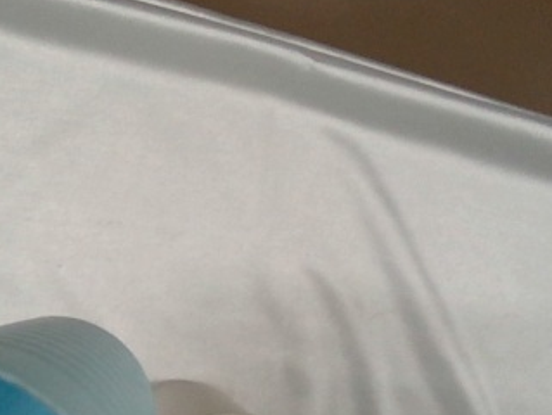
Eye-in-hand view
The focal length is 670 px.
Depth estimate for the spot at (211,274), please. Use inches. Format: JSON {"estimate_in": 16.2}
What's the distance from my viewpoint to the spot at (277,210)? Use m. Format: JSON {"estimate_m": 0.428}
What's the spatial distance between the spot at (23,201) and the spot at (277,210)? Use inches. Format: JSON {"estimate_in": 6.1}
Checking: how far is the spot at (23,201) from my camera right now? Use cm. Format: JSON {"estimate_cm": 37.0}
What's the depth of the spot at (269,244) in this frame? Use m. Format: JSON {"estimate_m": 0.426}
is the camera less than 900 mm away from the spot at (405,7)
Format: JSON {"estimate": true}
